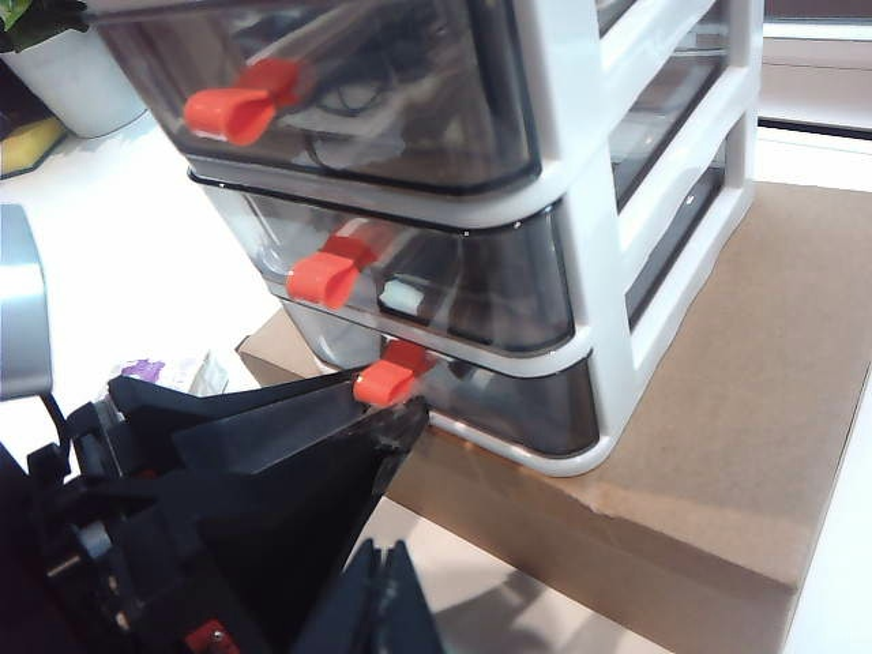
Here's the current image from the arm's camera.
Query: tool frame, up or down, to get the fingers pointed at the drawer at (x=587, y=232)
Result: up
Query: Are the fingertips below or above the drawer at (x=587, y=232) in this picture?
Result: below
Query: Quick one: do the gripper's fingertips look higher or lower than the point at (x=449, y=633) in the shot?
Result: higher
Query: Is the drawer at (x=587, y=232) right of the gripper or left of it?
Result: right
